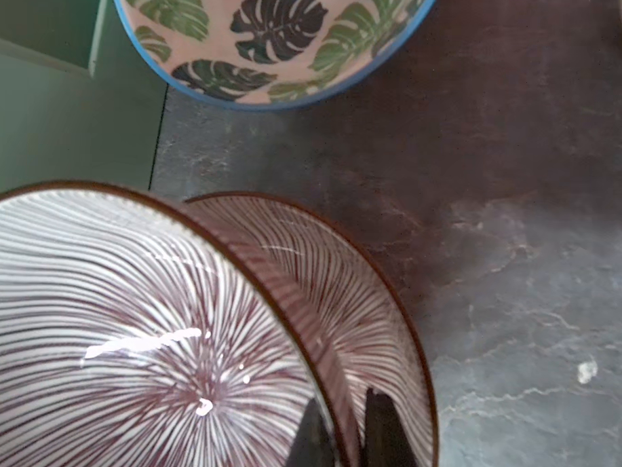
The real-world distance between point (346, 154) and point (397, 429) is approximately 115 mm.
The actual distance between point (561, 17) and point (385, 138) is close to 77 mm.
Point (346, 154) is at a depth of 184 mm.
